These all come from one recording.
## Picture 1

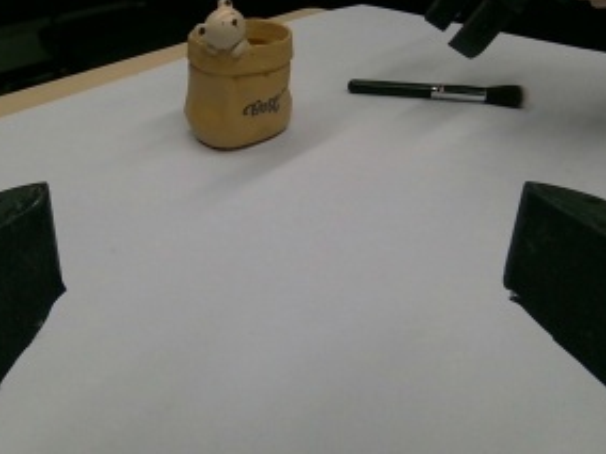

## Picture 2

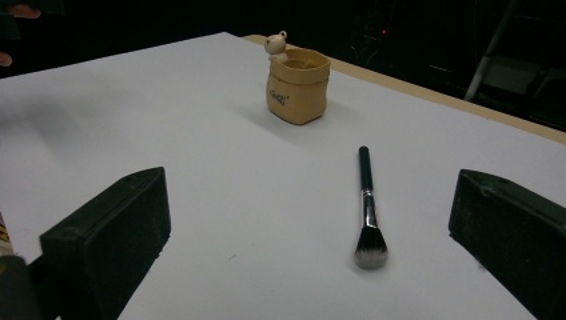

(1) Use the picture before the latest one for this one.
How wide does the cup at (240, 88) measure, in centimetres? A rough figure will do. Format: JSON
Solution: {"estimate_cm": 7}
